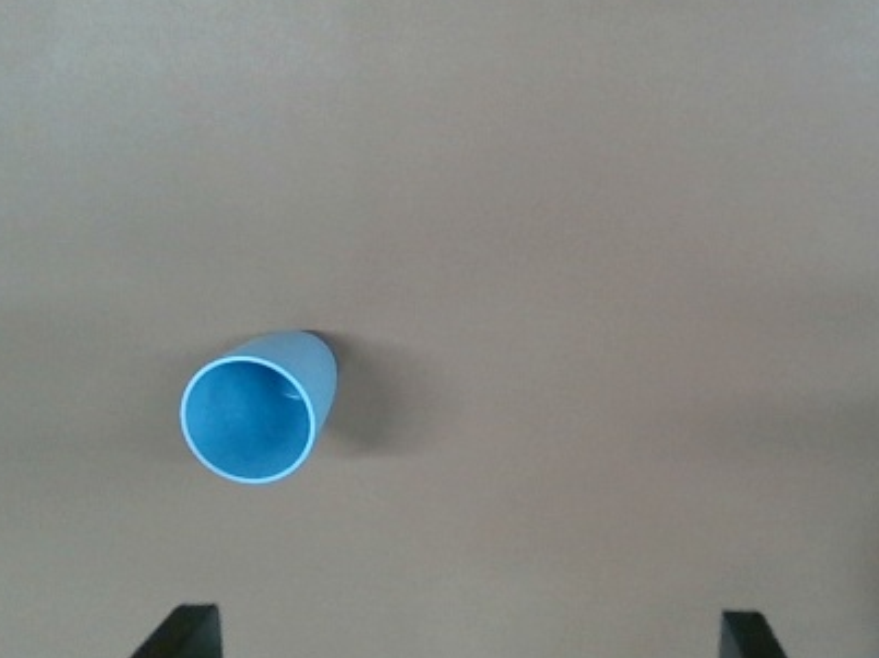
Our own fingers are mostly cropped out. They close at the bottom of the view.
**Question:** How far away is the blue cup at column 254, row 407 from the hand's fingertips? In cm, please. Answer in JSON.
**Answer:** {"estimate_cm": 42.7}

